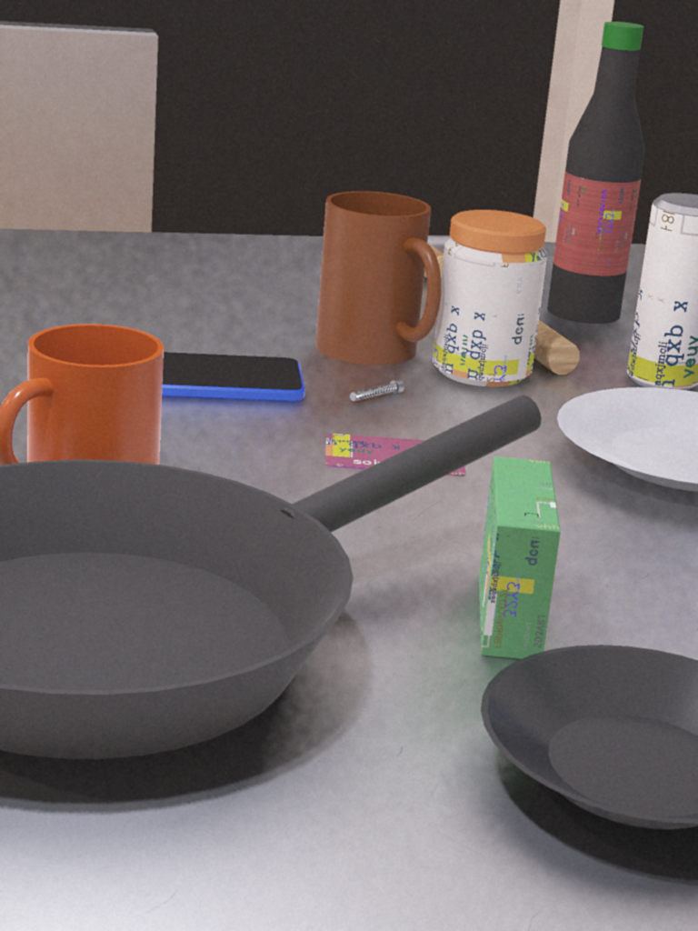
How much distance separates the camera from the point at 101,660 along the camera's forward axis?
0.75 metres

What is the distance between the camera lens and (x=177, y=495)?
85.3 cm

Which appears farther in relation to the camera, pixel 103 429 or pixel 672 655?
pixel 103 429

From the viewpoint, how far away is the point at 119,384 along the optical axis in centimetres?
88.3

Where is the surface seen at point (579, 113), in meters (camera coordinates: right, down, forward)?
(0.383, -0.585, 2.717)

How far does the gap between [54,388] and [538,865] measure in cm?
39.3

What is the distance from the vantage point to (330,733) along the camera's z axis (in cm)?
71.4

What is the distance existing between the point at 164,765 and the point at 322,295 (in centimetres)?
56.5

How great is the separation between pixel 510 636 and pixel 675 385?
439 mm

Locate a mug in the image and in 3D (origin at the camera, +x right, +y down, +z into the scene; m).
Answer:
(88, 395), at (-0.140, -0.037, 0.881)

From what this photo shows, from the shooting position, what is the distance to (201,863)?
621 millimetres

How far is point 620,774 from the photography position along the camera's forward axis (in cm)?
69.4

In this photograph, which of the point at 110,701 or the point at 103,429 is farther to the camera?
the point at 103,429

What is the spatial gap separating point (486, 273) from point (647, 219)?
10.725ft

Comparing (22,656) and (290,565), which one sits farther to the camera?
(290,565)

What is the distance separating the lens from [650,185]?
423.8cm

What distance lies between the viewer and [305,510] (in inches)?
32.42

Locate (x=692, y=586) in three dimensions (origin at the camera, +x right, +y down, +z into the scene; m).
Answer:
(0.184, 0.065, 0.879)

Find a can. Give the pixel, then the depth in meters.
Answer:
(668, 298), 1.148 meters
